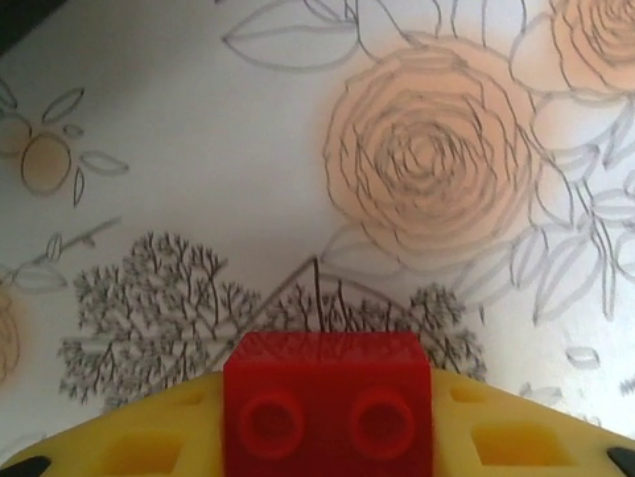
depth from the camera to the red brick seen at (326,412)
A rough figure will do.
about 7 centimeters
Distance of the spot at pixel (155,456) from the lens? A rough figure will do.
about 7 centimeters
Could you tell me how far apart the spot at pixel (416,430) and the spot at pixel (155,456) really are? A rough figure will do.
about 4 centimeters
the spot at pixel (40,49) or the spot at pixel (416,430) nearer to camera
the spot at pixel (416,430)
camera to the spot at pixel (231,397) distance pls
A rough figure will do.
about 8 centimeters
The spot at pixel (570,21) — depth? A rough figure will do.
about 9 centimeters
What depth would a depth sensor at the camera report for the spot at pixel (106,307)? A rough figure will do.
about 11 centimeters
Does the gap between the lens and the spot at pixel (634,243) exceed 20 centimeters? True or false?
false
